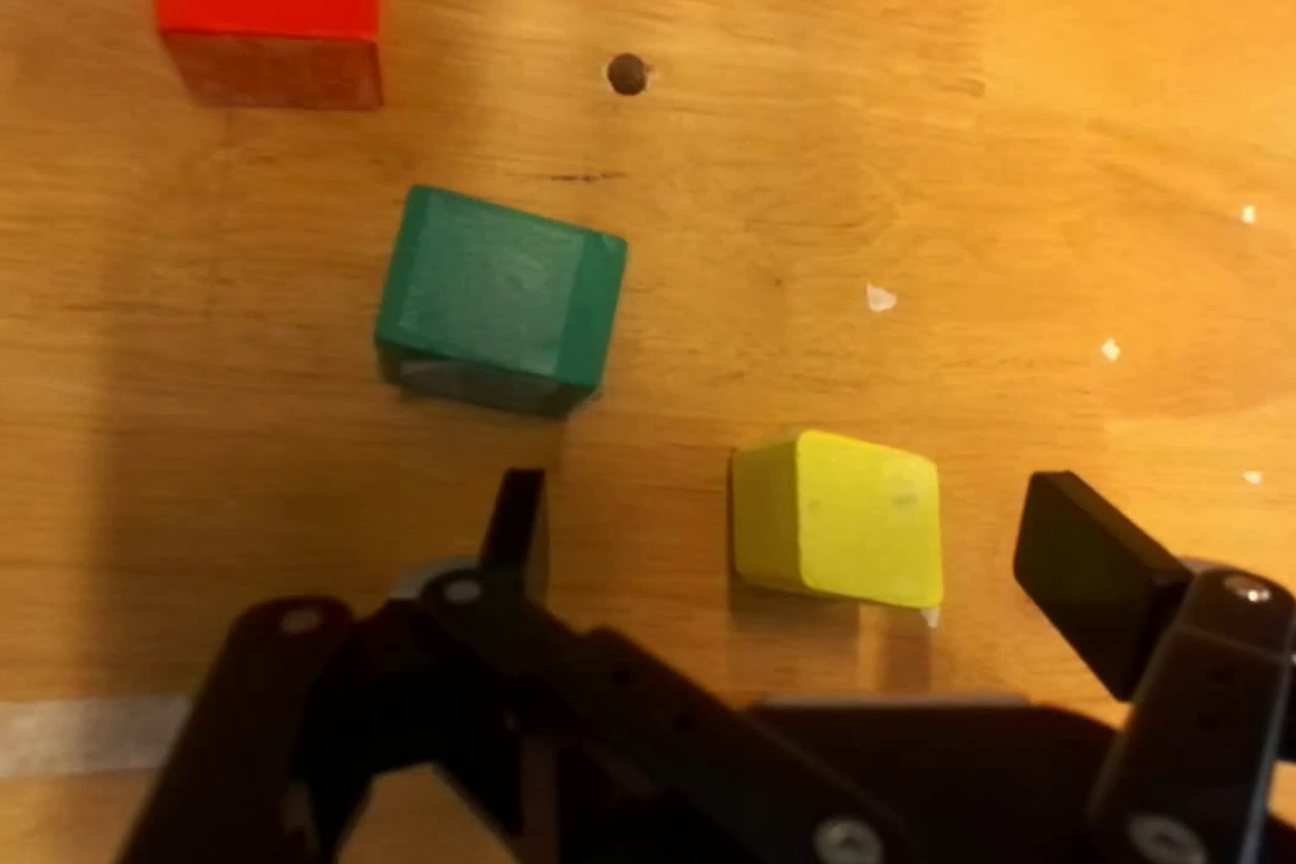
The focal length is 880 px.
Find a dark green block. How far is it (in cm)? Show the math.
Location: (493, 325)
Edge pixels: (386, 280), (610, 335)
Size in pixels = √((610 - 386)² + (335 - 280)²) = 231 px
Physical size ≈ 3.8 cm
Depth = focal length × physical size / size in pixels = 880 × 3.8 / 231 = 14.5 cm
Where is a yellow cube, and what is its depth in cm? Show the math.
Location: (835, 496)
Edge pixels: (732, 501), (939, 530)
Size in pixels = √((939 - 732)² + (530 - 501)²) = 209 px
Physical size ≈ 4.2 cm
Depth = focal length × physical size / size in pixels = 880 × 4.2 / 209 = 17.7 cm
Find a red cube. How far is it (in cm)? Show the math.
Location: (264, 52)
Edge pixels: (171, 54), (377, 54)
Size in pixels = 377 - 171 = 206 px
Physical size ≈ 3.6 cm
Depth = focal length × physical size / size in pixels = 880 × 3.6 / 206 = 15.4 cm
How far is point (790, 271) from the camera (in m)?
0.20
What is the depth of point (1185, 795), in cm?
7.4
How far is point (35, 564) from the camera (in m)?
0.16
